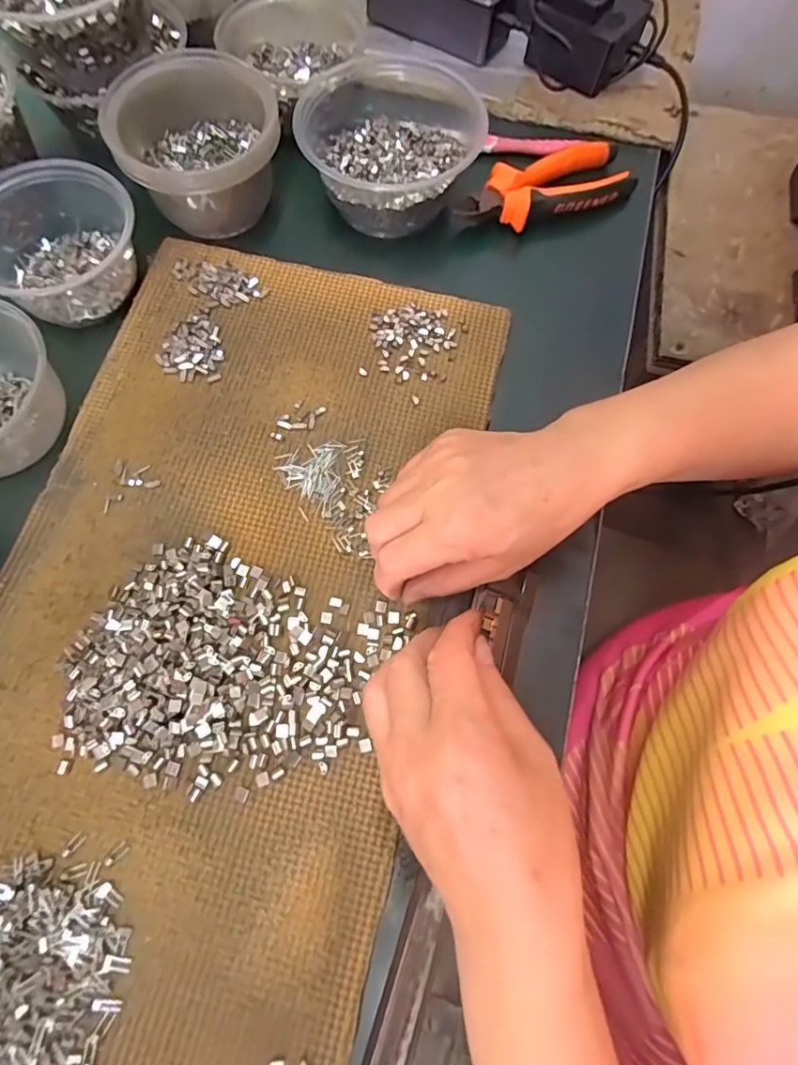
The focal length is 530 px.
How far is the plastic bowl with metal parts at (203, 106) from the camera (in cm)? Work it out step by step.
Opposite edges: (195, 49), (195, 239)
True size ≈ 14.0 cm
Size in the image = 239 - 49 = 190 px
Distance from the camera = focal length · true size / size in the image = 530 · 14.0 / 190 = 39.1 cm
